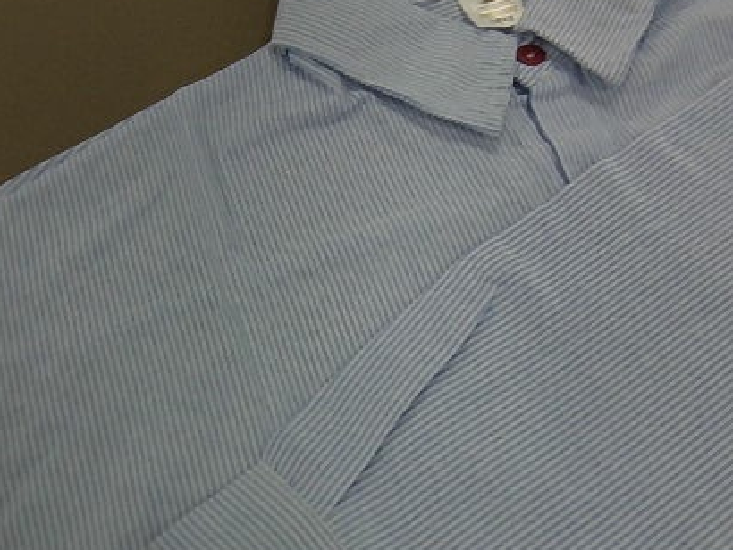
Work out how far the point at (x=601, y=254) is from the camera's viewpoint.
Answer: 312 mm
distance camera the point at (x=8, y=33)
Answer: 373 mm
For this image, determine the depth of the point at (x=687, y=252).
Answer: 311 mm
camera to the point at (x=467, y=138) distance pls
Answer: 340 mm
